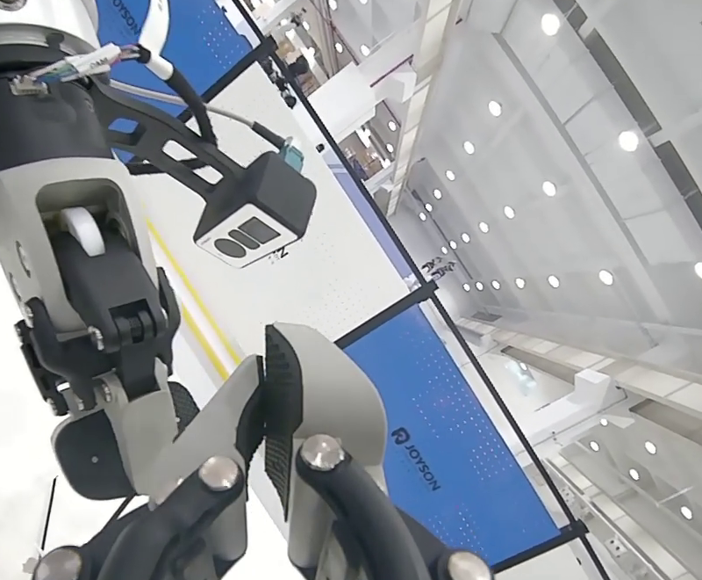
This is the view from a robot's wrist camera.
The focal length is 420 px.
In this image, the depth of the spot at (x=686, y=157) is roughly 3.51 meters.
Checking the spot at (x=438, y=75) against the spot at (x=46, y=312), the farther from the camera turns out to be the spot at (x=438, y=75).
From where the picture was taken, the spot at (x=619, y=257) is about 4.51 meters away.
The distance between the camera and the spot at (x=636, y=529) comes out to 4.59 meters.
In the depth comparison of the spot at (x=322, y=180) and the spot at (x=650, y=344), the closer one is the spot at (x=322, y=180).
